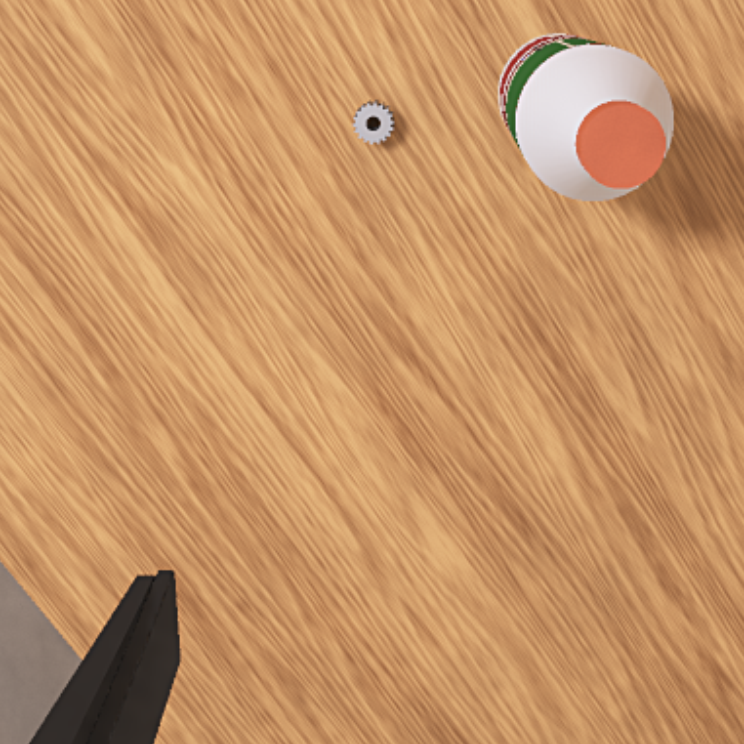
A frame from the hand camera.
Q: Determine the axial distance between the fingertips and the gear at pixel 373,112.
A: Approximately 42.3cm.
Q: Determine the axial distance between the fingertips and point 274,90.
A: Approximately 44.1cm.
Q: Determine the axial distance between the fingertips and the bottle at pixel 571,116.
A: Approximately 26.7cm.
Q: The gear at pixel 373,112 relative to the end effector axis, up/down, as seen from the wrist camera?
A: 2.0cm up.
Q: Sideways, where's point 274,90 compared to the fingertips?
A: 7.8cm left.
